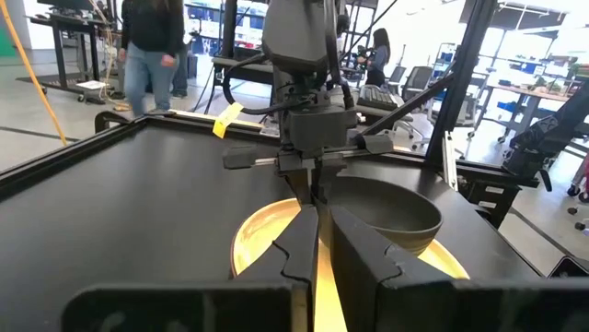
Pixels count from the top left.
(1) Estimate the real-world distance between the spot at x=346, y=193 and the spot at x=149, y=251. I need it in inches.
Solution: 9.7 in
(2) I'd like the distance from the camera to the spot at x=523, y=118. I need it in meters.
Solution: 3.651 m
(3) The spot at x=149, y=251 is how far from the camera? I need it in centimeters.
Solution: 33.7 cm
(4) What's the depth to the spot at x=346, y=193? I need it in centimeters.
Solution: 39.1 cm
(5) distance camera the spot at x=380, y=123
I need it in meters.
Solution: 0.734 m
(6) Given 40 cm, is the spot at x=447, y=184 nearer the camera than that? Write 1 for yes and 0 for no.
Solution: 0
